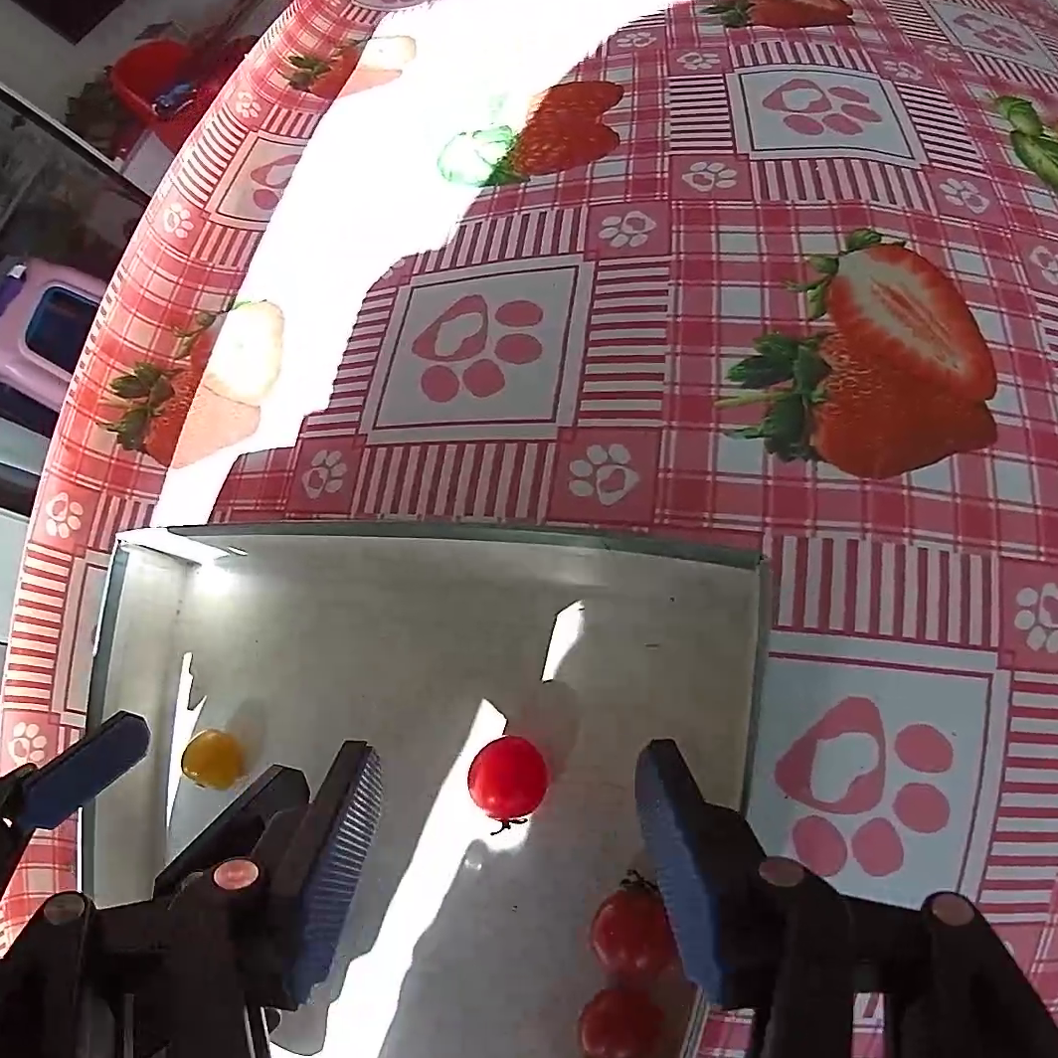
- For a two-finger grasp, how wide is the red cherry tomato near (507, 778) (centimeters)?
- 2.0 centimeters
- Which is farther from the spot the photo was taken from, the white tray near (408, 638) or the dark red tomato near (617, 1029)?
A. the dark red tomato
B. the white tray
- B.
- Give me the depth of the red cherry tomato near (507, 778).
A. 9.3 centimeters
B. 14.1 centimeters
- B.
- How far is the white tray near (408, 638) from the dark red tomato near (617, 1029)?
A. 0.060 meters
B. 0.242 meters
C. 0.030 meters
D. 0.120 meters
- D.
